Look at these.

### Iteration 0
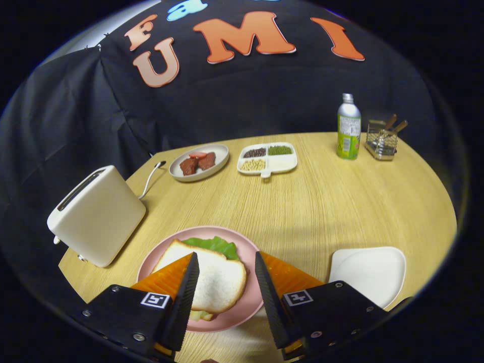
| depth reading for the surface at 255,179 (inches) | 15.5 |
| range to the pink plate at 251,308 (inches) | 5.4 |
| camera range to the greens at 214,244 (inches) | 9.3 |
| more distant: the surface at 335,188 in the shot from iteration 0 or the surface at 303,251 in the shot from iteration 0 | surface at 335,188 in the shot from iteration 0 |
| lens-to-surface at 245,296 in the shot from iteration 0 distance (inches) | 6.2 |

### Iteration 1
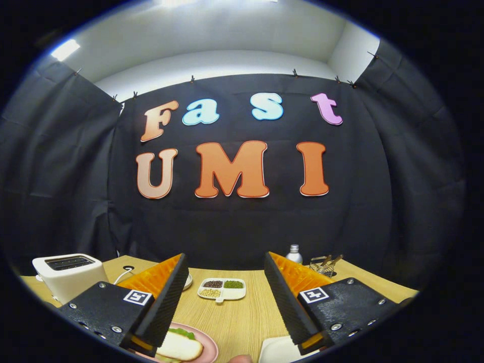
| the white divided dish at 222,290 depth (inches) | 16.6 |
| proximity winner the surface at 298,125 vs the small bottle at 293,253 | small bottle at 293,253 |
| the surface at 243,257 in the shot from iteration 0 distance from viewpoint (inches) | 8.1 |
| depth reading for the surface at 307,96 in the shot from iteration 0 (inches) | 21.2 |
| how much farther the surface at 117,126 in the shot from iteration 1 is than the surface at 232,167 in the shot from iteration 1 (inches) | 9.0 |
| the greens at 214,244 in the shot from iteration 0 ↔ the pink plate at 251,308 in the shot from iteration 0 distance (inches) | 5.0 |
